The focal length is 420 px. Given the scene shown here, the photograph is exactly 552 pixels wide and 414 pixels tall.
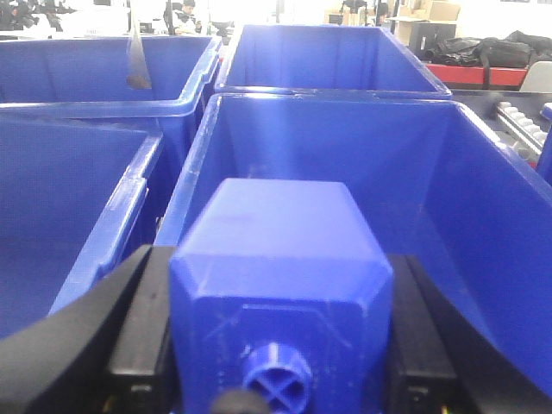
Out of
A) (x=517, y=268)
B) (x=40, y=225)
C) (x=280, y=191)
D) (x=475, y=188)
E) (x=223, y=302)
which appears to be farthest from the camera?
(x=40, y=225)

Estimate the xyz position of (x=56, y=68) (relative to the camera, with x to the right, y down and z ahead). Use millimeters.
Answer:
(-394, -226, 811)

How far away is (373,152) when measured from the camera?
2.045 ft

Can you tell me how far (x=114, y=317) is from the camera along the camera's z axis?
82 millimetres

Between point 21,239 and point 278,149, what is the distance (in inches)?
14.47

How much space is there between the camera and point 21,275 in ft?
1.686

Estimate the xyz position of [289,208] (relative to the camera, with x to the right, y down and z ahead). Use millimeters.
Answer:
(6, 5, 100)

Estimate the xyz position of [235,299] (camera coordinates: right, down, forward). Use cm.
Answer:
(-0.5, 1.8, 7.0)

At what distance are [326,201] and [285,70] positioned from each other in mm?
954

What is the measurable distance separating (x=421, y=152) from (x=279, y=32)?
512mm

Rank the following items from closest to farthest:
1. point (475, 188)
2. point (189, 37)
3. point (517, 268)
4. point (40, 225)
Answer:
point (517, 268)
point (475, 188)
point (40, 225)
point (189, 37)

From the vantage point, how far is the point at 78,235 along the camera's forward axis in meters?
0.555

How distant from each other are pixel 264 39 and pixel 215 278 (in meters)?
0.982

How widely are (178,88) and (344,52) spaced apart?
0.410 metres

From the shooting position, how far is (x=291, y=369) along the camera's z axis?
72 mm

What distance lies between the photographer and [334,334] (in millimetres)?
72

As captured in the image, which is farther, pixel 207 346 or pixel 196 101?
pixel 196 101

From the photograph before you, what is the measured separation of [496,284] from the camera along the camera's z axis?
1.500ft

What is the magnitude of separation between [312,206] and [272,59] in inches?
37.61

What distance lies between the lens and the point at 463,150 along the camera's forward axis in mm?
546

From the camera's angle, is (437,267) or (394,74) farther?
(394,74)

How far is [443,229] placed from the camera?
58.3 cm
